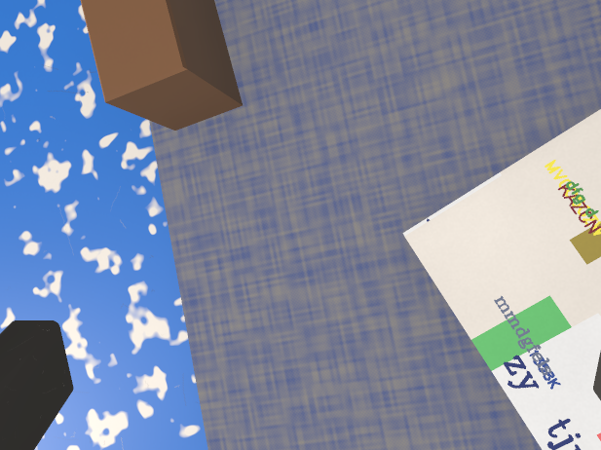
Report the depth value at the block at pixel (161, 54). Report lengths in inches. No need to be exact.
5 in
How much distance separates the camera from pixel (280, 99)? Report lengths in inches. No need to be exact.
7 in
How far back from the lens is pixel (290, 363)? Report lengths in inches. No need to be exact.
6 in
